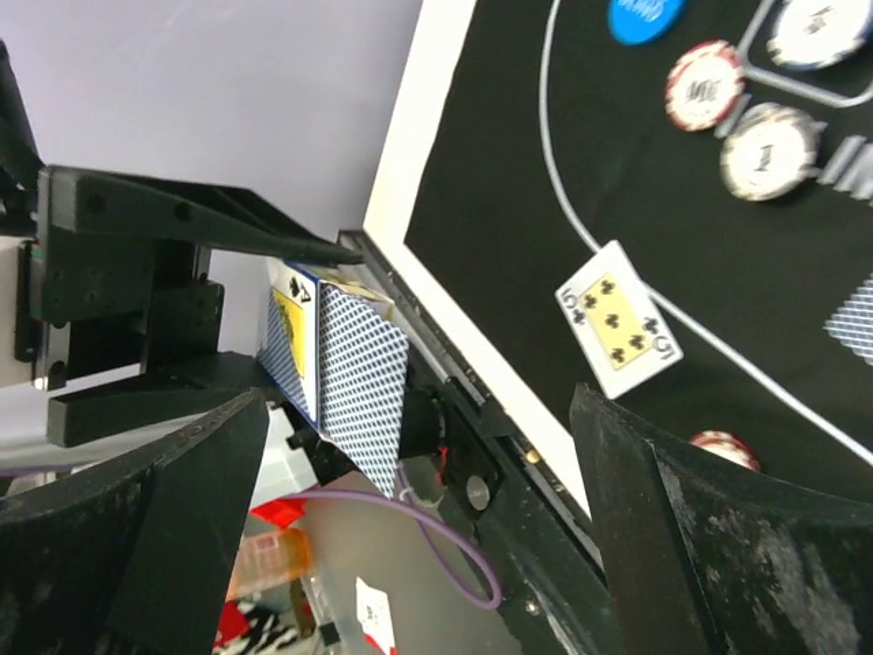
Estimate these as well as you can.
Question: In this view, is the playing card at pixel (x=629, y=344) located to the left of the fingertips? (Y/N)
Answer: N.

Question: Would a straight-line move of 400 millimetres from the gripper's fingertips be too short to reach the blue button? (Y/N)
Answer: N.

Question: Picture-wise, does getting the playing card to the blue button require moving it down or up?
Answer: Up.

